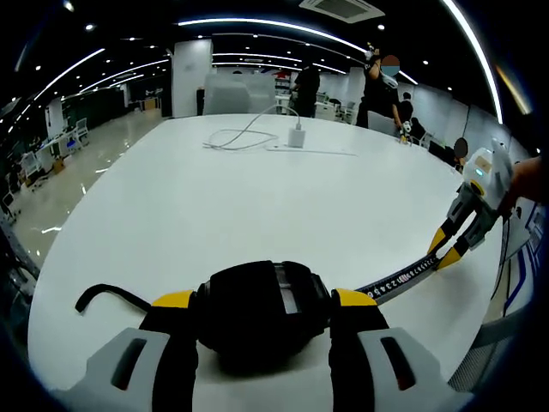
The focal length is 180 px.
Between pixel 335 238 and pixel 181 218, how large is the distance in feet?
0.69

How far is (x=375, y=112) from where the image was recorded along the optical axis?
3.729ft

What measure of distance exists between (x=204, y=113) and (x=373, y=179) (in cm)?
94.0

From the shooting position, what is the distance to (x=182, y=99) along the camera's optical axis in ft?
12.73

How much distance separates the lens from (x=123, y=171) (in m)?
0.33

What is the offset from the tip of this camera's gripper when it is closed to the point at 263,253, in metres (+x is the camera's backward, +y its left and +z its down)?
(-0.085, 0.011, -0.008)

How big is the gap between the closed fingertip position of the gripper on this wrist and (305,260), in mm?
90

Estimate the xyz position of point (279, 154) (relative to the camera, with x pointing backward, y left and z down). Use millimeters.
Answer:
(-434, -21, -133)

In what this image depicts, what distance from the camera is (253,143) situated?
0.49m

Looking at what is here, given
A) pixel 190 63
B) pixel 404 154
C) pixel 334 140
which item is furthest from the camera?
pixel 190 63

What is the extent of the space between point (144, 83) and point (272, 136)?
5809 mm

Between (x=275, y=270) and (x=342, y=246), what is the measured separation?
16.3 cm

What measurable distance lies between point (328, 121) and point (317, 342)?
113.4 centimetres

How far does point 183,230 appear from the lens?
214 millimetres

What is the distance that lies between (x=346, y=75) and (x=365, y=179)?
6.79m

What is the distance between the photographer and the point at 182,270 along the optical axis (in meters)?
0.17

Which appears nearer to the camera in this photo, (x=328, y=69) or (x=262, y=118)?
(x=262, y=118)

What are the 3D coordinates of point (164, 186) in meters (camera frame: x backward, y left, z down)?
(-0.287, 0.192, -0.040)

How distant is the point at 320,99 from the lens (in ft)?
14.47

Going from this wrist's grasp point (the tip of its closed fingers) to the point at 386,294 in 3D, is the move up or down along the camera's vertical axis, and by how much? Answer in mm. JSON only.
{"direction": "down", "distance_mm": 32}

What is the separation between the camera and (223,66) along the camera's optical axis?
4.47 m

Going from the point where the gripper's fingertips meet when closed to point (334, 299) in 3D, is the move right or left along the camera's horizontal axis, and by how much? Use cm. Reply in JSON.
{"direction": "right", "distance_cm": 3.4}

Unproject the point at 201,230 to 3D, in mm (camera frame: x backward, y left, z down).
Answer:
(-218, 88, 27)

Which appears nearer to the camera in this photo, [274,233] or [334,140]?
[274,233]

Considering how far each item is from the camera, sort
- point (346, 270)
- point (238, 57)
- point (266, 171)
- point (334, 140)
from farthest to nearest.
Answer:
point (238, 57) > point (334, 140) > point (266, 171) > point (346, 270)

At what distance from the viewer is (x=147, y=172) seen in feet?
1.06
